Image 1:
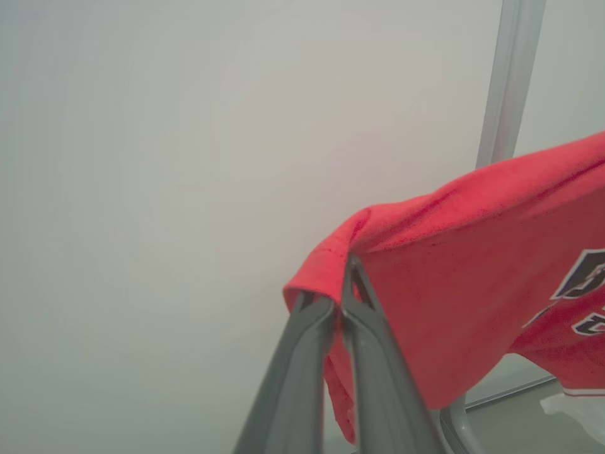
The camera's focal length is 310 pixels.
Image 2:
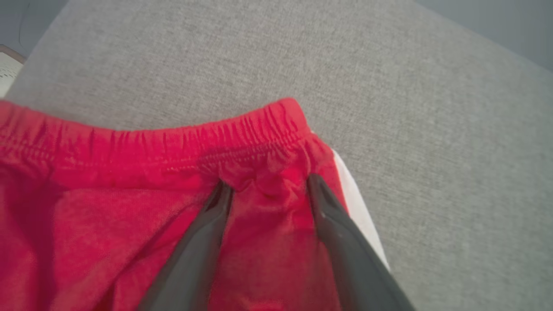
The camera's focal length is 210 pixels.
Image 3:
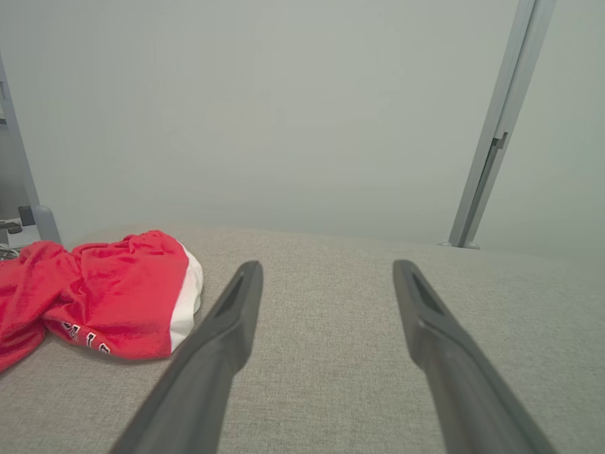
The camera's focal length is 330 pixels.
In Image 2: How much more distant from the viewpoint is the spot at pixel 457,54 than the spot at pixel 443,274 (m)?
Just about 0.034 metres.

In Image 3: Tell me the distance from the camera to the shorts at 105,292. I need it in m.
Close to 0.273 metres.

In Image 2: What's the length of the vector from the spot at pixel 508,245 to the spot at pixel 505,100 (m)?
The distance is about 0.082 metres.

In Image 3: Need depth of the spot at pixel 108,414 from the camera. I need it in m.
0.204 metres.

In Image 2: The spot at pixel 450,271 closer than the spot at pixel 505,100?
Yes

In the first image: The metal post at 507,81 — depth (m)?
It's 0.350 metres away.

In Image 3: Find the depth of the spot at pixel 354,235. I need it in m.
Depth: 0.745 metres.

